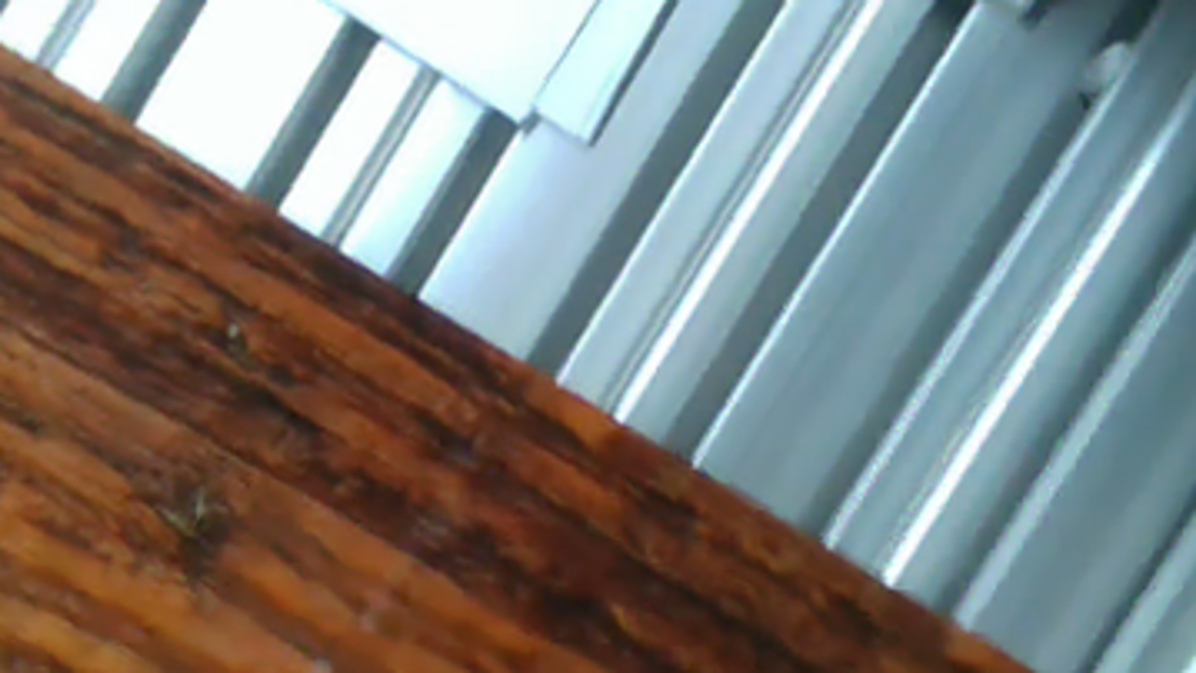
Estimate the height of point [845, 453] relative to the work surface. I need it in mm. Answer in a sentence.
It's 0 mm up.
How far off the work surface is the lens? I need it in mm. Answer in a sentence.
The camera is at 361 mm.
